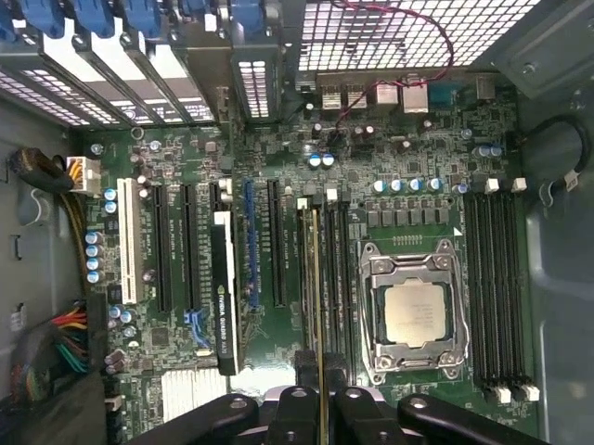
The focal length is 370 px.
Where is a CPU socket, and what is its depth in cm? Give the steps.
Pixel: (413, 311)
Endpoints: (408, 254), (417, 369)
Apparent size = √((417 − 408)² + (369 − 254)²) = 115 px
Physical size ≈ 8.3 cm
Depth = focal length × physical size ÷ apparent size = 370 × 8.3 ÷ 115 = 26.7 cm
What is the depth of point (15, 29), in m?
0.153
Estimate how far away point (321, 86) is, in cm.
25.0
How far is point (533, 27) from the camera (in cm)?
18.7
